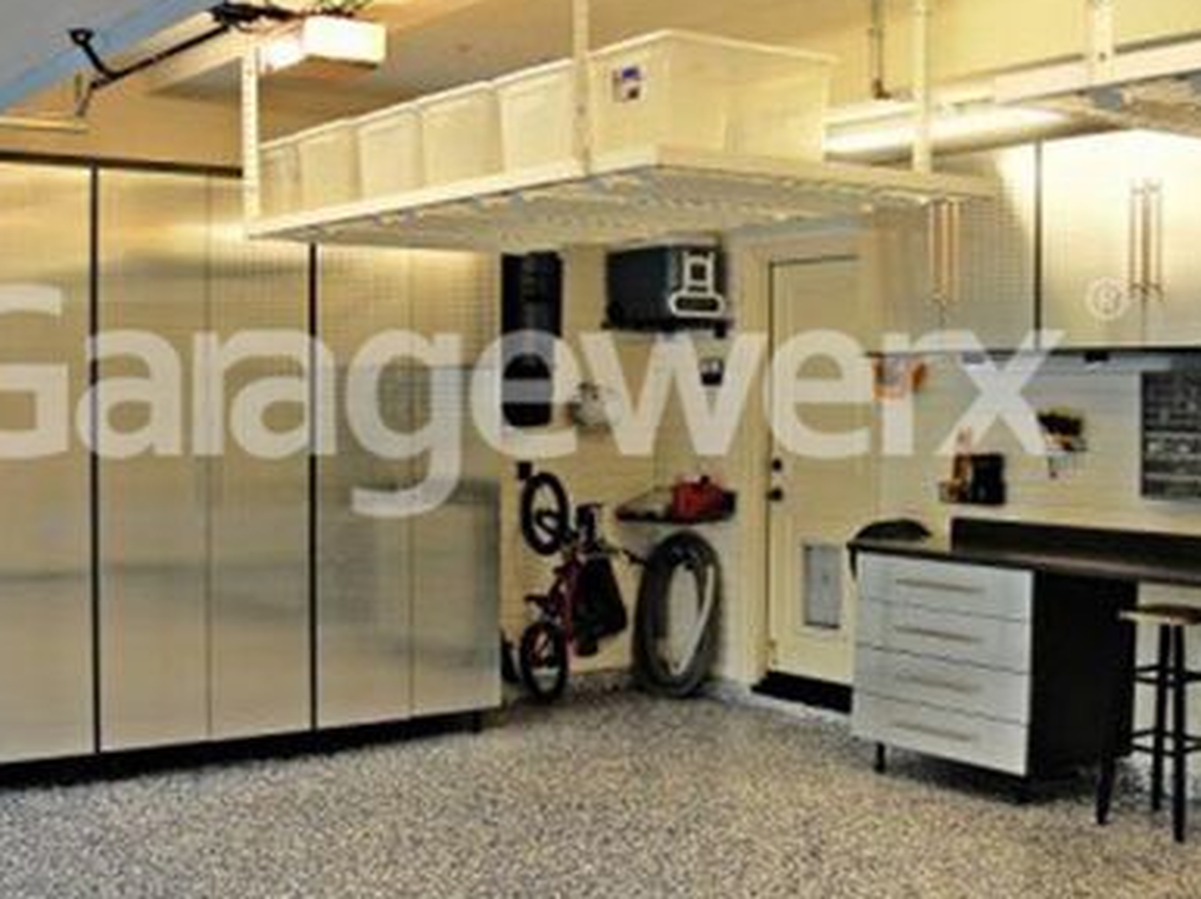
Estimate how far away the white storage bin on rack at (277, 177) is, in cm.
624.2
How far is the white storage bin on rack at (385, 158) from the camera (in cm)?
547.1
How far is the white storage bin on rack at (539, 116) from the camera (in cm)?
475.4
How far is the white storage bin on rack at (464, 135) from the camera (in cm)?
507.8
